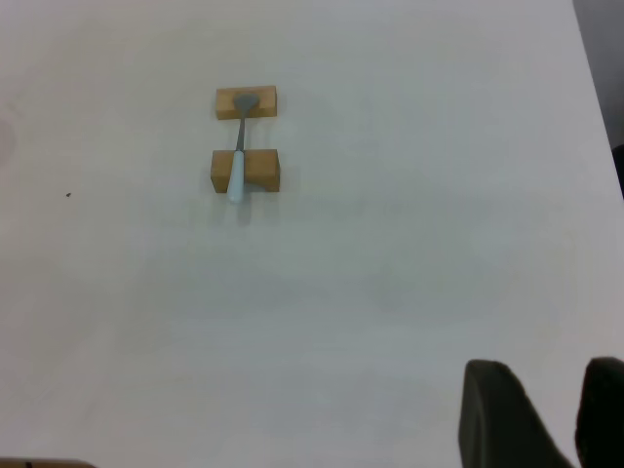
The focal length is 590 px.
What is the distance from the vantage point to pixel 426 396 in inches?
18.22

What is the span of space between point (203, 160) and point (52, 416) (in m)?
0.267

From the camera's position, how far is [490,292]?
504 millimetres

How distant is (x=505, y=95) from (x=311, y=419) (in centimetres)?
38.3

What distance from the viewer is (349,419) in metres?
0.457

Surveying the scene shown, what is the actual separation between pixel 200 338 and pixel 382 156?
247 millimetres

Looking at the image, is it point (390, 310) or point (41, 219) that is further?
point (41, 219)

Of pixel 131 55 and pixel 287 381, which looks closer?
pixel 287 381

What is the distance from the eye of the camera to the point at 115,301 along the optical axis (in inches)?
20.30

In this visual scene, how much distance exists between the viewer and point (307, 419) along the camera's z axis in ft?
1.503

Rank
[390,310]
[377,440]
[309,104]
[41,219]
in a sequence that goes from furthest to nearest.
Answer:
[309,104], [41,219], [390,310], [377,440]

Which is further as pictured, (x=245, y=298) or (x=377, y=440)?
(x=245, y=298)

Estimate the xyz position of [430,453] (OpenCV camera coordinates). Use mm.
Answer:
(91, 159, 442)

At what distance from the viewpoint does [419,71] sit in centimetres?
63.6

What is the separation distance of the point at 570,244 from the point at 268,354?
0.918 ft

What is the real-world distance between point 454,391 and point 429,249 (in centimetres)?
12.7

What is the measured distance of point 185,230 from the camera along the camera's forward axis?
54.8 cm

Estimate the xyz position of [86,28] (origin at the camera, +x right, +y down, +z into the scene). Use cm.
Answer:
(-25.4, -24.3, 69.1)

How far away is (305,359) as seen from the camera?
0.482 m

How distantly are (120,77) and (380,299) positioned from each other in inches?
14.91

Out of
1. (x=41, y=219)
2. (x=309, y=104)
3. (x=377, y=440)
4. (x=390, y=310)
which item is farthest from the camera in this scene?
(x=309, y=104)

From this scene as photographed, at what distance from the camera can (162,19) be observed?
2.276 feet

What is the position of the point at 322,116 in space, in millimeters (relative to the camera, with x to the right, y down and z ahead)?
(16, -126, 610)
